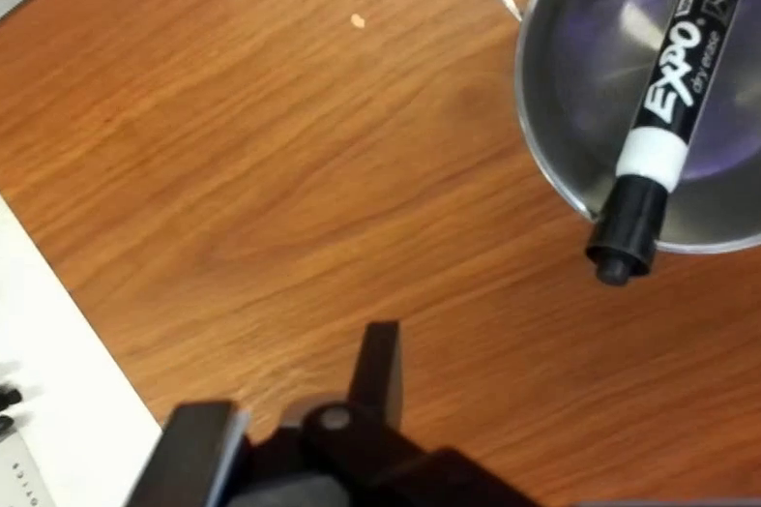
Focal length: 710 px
The black cap measures 16 millimetres across.
Judging from the image, the black cap is about 31 millimetres long.
The black cap is at a depth of 183 millimetres.
